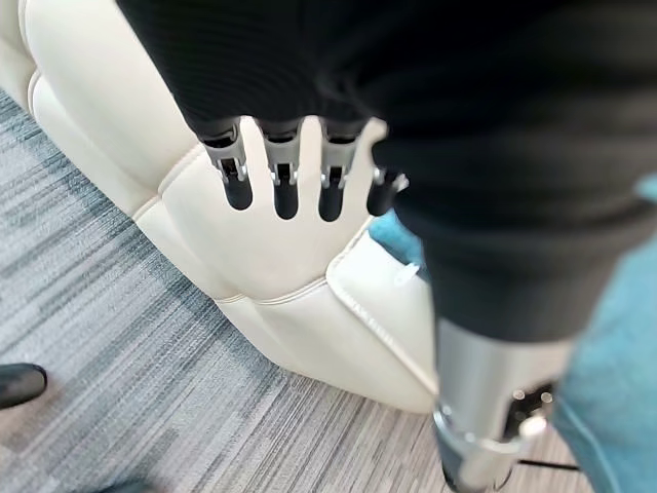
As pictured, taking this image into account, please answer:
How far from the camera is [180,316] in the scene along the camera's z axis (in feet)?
2.00

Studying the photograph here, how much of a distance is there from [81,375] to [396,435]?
785mm

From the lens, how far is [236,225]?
1.138ft

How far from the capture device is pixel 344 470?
0.81 meters

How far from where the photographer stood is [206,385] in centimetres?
62.8

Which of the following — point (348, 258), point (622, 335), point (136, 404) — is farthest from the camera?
point (136, 404)

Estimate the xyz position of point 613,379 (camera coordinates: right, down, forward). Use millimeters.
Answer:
(210, 87, 243)

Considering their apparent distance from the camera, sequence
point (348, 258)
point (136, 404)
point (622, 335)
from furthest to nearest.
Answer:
1. point (136, 404)
2. point (348, 258)
3. point (622, 335)

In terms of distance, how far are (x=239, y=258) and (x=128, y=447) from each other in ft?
1.40

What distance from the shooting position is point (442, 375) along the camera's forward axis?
0.09 meters

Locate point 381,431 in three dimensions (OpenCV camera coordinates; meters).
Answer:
(0.127, 0.463, 0.894)

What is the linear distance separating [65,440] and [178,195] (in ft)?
1.47

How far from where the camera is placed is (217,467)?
0.63 m

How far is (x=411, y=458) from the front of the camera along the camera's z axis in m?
0.97

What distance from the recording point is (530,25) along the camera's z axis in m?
0.04

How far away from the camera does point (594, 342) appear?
231 millimetres

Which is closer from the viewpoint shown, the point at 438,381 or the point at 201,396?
the point at 438,381

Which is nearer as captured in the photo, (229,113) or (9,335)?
(229,113)

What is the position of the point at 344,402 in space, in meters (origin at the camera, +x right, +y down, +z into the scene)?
(0.022, 0.349, 0.819)

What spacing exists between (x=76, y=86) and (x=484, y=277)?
396 millimetres

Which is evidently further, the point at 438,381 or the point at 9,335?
the point at 9,335

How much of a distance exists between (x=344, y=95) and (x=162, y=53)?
0.04m
